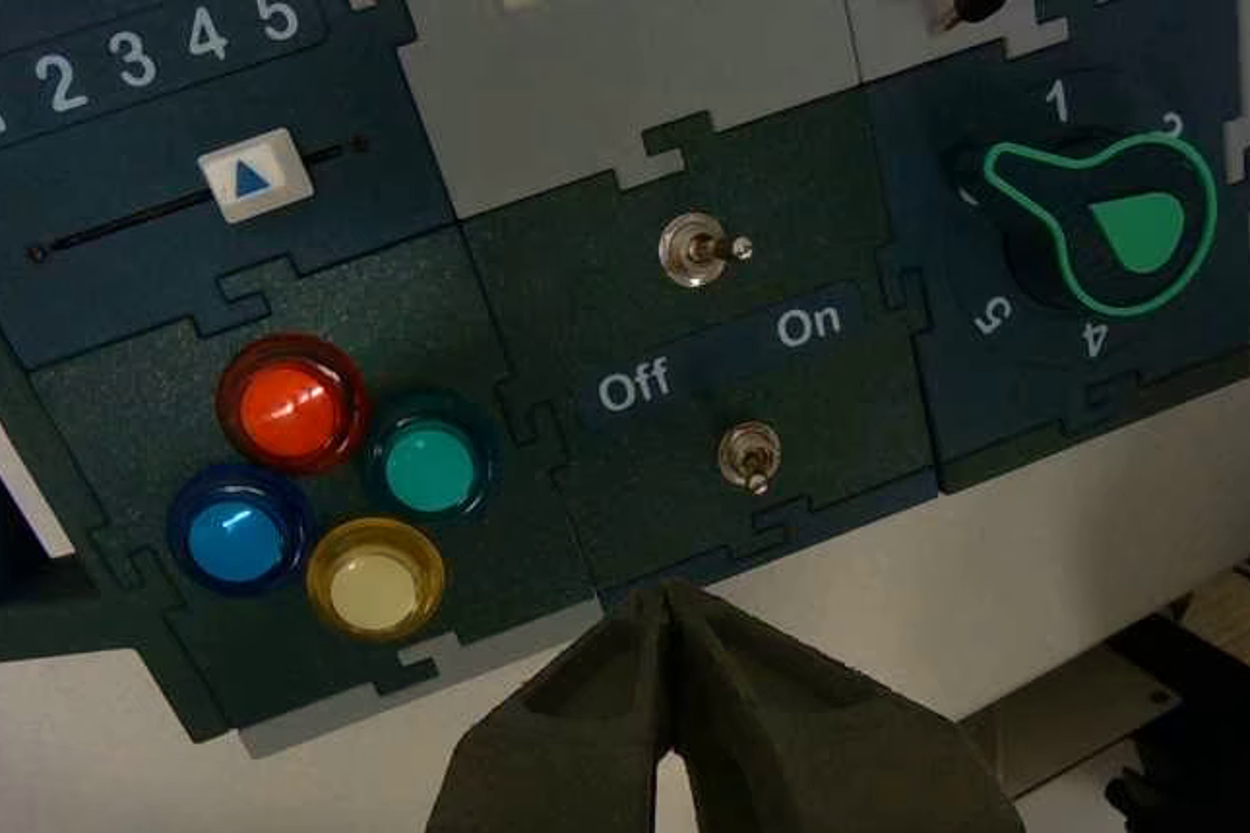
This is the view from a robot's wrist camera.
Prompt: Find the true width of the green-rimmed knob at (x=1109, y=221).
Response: 1.9 inches

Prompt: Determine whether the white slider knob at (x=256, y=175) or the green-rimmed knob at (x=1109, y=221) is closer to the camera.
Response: the white slider knob

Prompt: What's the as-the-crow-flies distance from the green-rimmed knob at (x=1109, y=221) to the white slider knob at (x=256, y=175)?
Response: 7.4 inches

